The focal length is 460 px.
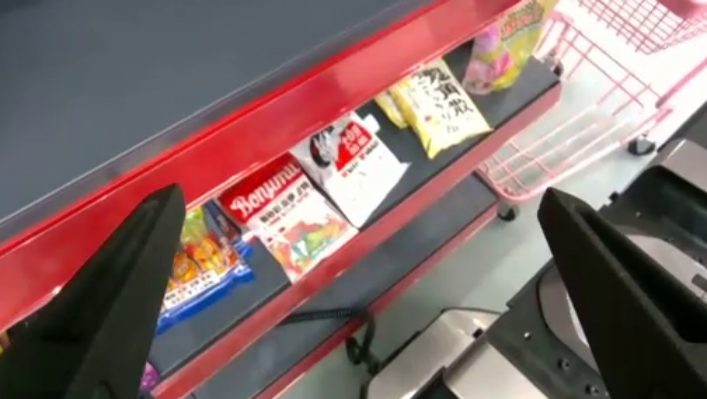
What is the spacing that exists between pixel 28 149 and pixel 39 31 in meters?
0.089

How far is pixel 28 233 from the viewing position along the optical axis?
0.215 m

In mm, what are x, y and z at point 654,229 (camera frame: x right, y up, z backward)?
(277, -29, -434)

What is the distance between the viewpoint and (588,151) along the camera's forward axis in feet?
4.796

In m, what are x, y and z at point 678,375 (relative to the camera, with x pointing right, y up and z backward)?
(0.054, -0.030, -0.078)

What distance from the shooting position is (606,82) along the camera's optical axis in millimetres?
1653

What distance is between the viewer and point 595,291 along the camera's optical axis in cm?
10.2

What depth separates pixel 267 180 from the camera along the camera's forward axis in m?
0.650

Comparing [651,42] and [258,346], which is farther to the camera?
[258,346]

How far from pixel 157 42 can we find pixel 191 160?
0.271 feet

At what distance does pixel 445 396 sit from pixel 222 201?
0.428m

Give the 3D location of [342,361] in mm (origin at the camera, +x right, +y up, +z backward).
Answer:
(-26, -387, -1072)

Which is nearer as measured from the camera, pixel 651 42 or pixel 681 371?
pixel 681 371

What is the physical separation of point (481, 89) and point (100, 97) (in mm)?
700

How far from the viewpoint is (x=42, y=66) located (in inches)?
10.27

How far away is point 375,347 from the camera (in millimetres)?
1091

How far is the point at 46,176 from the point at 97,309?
0.185 meters

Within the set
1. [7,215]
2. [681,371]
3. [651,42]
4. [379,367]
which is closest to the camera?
[681,371]

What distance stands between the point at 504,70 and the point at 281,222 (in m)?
0.469

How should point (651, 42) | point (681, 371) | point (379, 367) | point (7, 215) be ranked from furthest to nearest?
point (379, 367)
point (651, 42)
point (7, 215)
point (681, 371)

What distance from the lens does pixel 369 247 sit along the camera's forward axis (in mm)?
715

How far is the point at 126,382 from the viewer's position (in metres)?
0.084

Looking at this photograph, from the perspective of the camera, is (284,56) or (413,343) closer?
(284,56)
